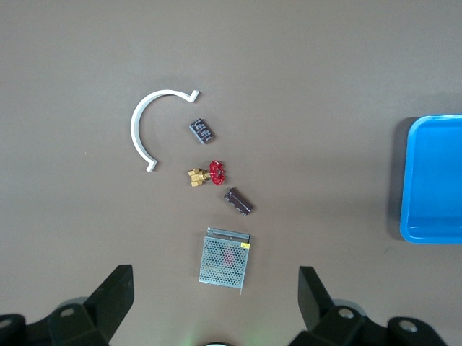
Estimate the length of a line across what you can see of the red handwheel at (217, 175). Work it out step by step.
Actual size ≈ 4.9 cm
Edges: (217, 161), (217, 184)
Size in the image = 184 − 161 = 23 px
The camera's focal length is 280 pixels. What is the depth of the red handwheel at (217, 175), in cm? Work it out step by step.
Depth = focal length × actual size ÷ size in the image = 280 × 4.9 ÷ 23 = 59.7 cm
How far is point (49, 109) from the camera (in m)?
0.608
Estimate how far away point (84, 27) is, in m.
0.571
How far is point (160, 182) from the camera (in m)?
0.624
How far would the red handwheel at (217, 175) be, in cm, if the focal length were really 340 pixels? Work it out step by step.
Depth = focal length × actual size ÷ size in the image = 340 × 4.9 ÷ 23 = 72.4 cm
